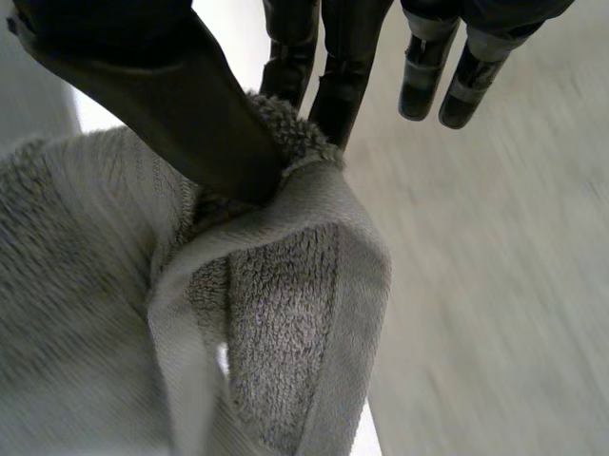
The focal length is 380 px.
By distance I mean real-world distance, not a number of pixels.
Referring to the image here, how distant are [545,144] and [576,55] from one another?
0.13 m

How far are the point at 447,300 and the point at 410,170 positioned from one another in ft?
0.71

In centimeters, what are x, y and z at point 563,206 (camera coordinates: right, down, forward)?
(35.5, -2.5, 50.2)

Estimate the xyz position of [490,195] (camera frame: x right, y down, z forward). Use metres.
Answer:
(0.280, -0.044, 0.552)

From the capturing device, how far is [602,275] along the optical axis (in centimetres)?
47.0

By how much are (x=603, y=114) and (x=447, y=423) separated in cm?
47.7

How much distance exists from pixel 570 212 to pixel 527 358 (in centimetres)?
20.4

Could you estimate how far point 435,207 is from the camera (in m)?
0.59

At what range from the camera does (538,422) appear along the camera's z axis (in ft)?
1.58

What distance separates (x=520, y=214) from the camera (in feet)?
1.73

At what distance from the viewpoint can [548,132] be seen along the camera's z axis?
20.68 inches

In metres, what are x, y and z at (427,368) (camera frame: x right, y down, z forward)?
(0.190, 0.216, 0.560)

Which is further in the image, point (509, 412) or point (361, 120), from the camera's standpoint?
point (361, 120)

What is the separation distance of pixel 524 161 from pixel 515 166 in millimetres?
14

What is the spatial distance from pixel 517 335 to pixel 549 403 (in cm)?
8.8

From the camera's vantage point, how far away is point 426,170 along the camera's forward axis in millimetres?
607

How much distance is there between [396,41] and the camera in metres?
0.67

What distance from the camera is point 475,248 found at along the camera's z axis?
55.2cm

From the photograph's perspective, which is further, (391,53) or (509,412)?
(391,53)

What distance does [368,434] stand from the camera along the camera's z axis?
0.56m
